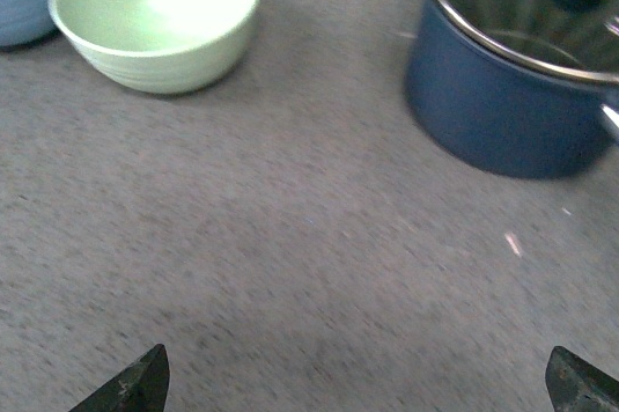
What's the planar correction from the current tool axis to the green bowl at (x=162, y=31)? The alignment correction needed for the green bowl at (x=162, y=31) in the tool frame is 12.6 centimetres to the left and 4.1 centimetres up.
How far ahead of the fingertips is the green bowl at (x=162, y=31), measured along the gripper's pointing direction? The approach depth from the fingertips to the green bowl at (x=162, y=31) is about 32.5 centimetres.
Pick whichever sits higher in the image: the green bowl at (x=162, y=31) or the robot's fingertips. In the image, the green bowl at (x=162, y=31) appears higher than the robot's fingertips.
